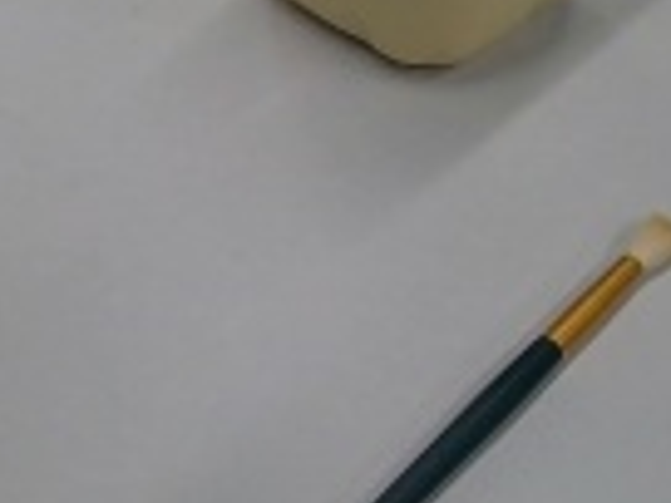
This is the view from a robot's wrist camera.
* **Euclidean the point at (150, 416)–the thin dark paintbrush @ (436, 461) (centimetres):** 6.3
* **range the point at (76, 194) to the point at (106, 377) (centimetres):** 6.0
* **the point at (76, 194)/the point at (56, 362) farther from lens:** point at (76, 194)
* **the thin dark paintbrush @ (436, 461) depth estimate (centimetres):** 23.0
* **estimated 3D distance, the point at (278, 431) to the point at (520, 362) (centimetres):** 5.7
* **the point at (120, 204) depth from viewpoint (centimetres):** 27.7
